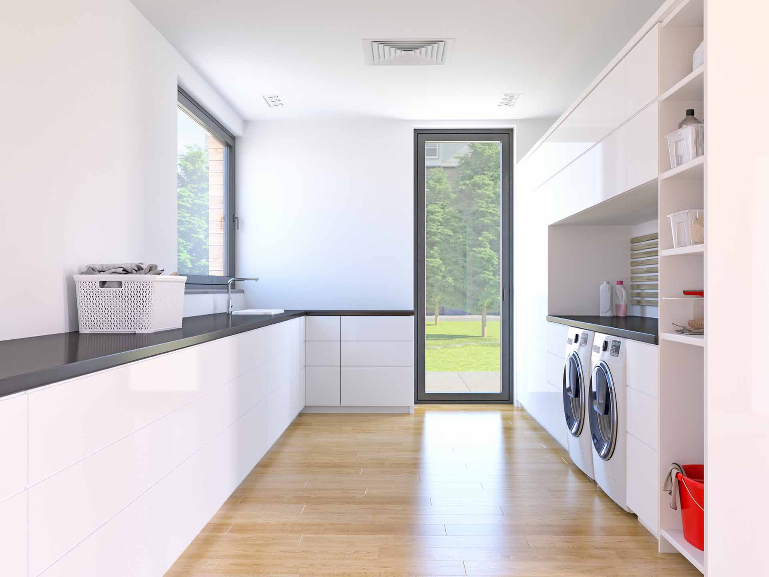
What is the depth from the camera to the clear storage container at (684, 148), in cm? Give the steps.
Edge pixels: (684, 126), (684, 164)
True size parallel to the image plane ≈ 13.3 cm
Apparent size = 164 - 126 = 38 px
Focal length ≈ 560 px
Depth = focal length × true size / apparent size = 560 × 13.3 / 38 = 196.0 cm
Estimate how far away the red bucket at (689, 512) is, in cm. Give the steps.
Edge pixels: (689, 464), (691, 545)
True size parallel to the image plane ≈ 27.5 cm
Apparent size = √((691 - 689)² + (545 - 464)²) = 81 px
Depth = focal length × true size / apparent size = 560 × 27.5 / 81 = 190.1 cm
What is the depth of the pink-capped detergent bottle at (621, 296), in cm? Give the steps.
Edge pixels: (620, 280), (621, 316)
True size parallel to the image plane ≈ 24.1 cm
Apparent size = √((621 - 620)² + (316 - 280)²) = 36 px
Depth = focal length × true size / apparent size = 560 × 24.1 / 36 = 374.9 cm
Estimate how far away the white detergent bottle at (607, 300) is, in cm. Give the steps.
Edge pixels: (606, 280), (605, 316)
True size parallel to the image plane ≈ 23.5 cm
Apparent size = √((606 - 605)² + (316 - 280)²) = 36 px
Depth = focal length × true size / apparent size = 560 × 23.5 / 36 = 365.6 cm
